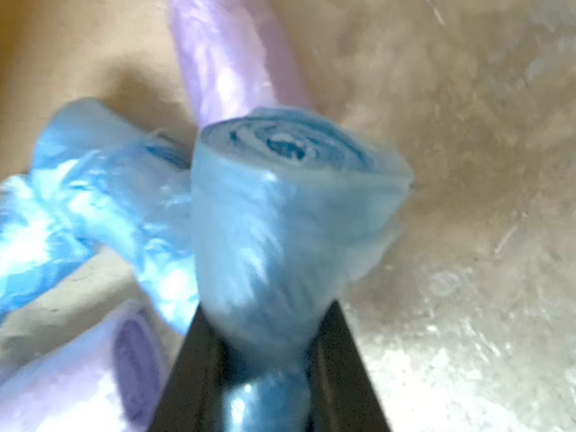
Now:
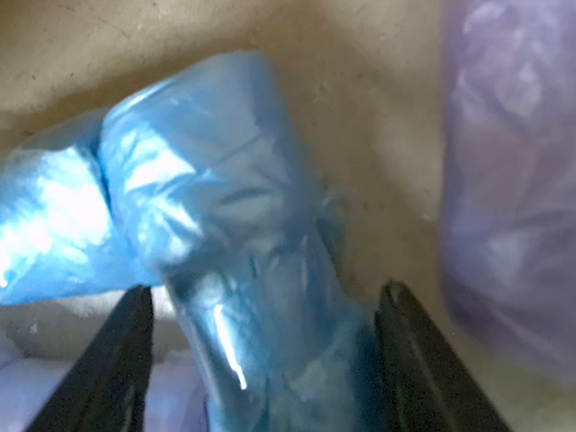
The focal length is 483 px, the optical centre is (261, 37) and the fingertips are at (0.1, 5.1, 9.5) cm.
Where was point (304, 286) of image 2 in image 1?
[146, 172]
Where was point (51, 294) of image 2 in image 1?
[29, 291]
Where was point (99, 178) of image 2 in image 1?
[37, 198]
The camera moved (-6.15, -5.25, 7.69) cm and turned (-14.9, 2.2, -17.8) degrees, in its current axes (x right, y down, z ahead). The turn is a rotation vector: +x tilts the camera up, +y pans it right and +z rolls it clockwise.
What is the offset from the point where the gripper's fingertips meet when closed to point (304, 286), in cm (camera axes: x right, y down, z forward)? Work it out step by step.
Match in image 1: (146, 172)
Lens distortion: small
Corrected for the turn = (146, 172) rotated by (14.9, -2.2, 17.8) degrees = (114, 2)
Disparity in y = 2 − 286 = -284 px
Pixels from centre = 2 − 37 = -35 px
Depth = (focal length × move down − pixels from centre × move ahead) / disparity = (483 × (-5.25) − (-35) × 7.69) / (-284) = (-2535.75 − (-269.15)) / (-284) = -2266.6 / (-284) = 8.0 cm
Right of the camera ≈ 0.7 cm
Down from the camera ≈ 3.8 cm
From the fingertips = (right, down, depth) − fingertips = (0.7, 3.8, 8.0) − (0.1, 5.1, 9.5) = (0.6, -1.3, -1.5) cm
Is that point where the fingertips would close? maybe
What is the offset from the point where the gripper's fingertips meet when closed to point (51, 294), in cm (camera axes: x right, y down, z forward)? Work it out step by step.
Match in image 1: (29, 291)
Lens distortion: small
Corrected for the turn = (29, 291) rotated by (14.9, -2.2, 17.8) degrees = (-20, 74)
Disparity in y = 74 − 294 = -220 px
Pixels from centre = 74 − 37 = 37 px
Depth = (focal length × move down − pixels from centre × move ahead) / disparity = (483 × (-5.25) − 37 × 7.69) / (-220) = (-2535.75 − 284.53) / (-220) = -2820.28 / (-220) = 12.8 cm
Right of the camera ≈ -5.6 cm
Down from the camera ≈ 6.4 cm
From the fingertips = (right, down, depth) − fingertips = (-5.6, 6.4, 12.8) − (0.1, 5.1, 9.5) = (-5.7, 1.3, 3.3) cm
Is that point where the fingertips would close? no
